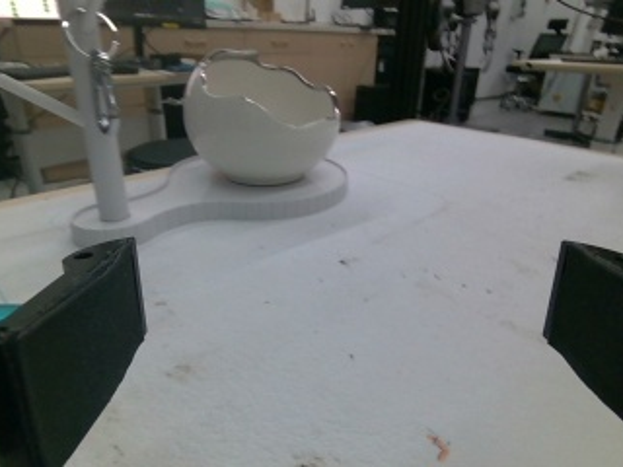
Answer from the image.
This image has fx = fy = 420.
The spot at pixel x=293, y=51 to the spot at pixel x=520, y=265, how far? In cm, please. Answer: Estimated: 245 centimetres.
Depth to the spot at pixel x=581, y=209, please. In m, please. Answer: About 0.38 metres.
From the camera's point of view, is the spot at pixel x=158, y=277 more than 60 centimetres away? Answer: no
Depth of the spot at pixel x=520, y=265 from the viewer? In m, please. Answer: 0.28 metres or so.
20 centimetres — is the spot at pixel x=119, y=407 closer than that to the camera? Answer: yes
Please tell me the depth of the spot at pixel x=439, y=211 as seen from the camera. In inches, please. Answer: 14 inches.
